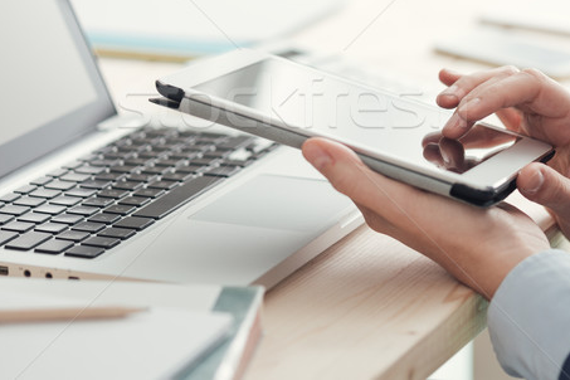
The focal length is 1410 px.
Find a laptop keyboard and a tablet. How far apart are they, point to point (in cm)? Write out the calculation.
Laptop keyboard: pixel (106, 193), depth ≈ 84.6 cm
Tablet: pixel (351, 122), depth ≈ 83.8 cm
Difference in the image plane ≈ 15.3 cm
Depth difference = 84.6 - 83.8 = 0.8 cm
Distance = sqrt(difference in the image plane^2 + depth difference^2) = sqrt(15.3^2 + 0.8^2) = 15.3 cm
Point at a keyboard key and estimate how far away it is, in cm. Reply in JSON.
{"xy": [175, 198], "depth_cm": 84.0}
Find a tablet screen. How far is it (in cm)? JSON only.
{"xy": [356, 113], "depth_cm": 85.8}
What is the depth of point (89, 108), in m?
0.98
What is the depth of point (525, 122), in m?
0.91
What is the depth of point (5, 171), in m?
0.89
